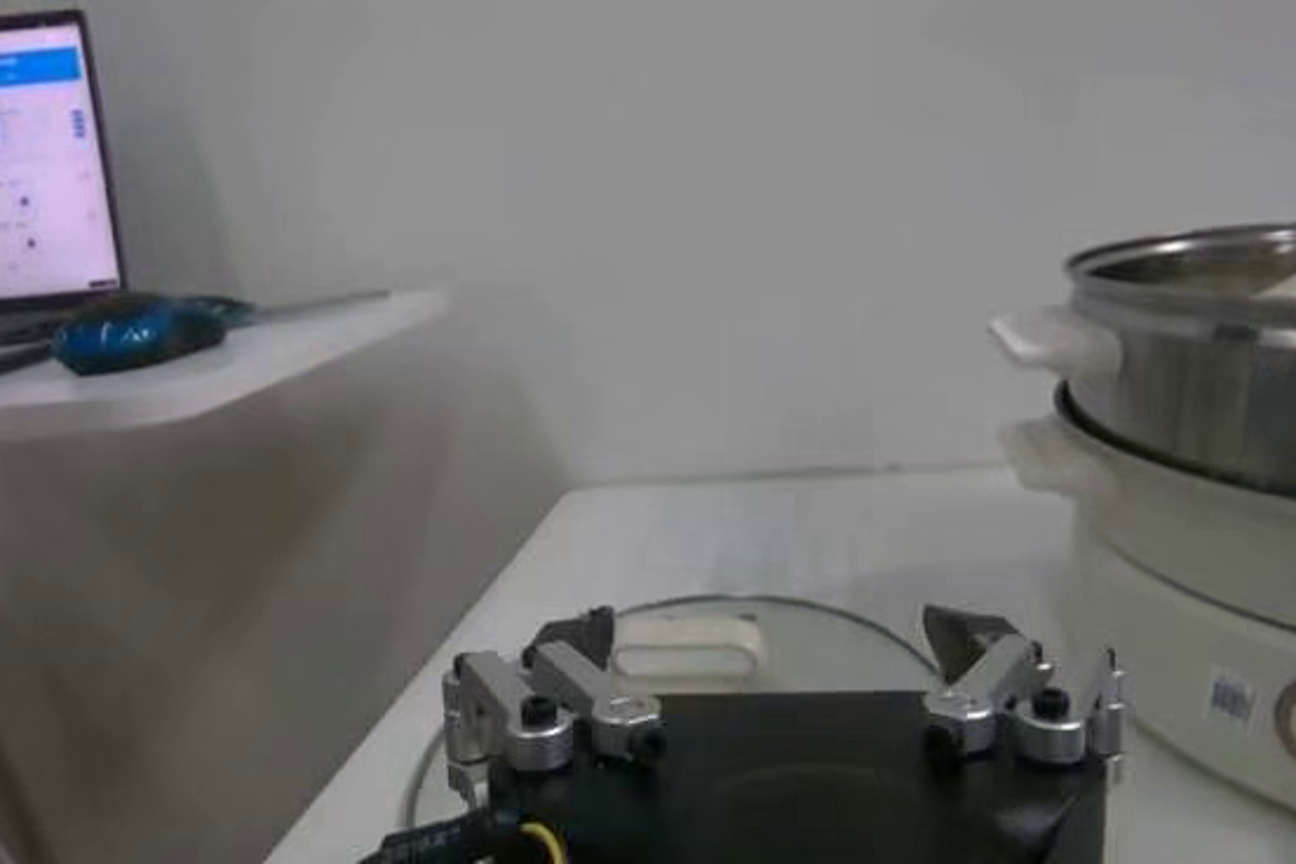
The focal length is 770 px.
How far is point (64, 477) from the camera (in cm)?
79.6
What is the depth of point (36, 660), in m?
0.87
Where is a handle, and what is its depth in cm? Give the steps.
Pixel: (1048, 341)
Edges: (996, 343), (1121, 343)
Size in pixels = 1121 − 996 = 125 px
Actual size ≈ 5.4 cm
Distance from the camera = focal length × actual size ÷ size in pixels = 770 × 5.4 ÷ 125 = 33.3 cm
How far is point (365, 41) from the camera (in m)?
0.66
